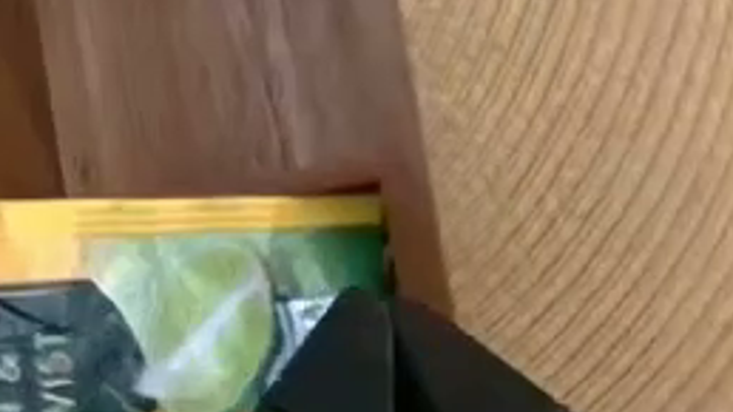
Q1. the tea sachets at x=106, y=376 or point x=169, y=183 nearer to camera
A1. The tea sachets at x=106, y=376

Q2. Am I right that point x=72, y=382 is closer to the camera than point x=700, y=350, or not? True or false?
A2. True

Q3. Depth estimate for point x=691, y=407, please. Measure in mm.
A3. Around 193 mm

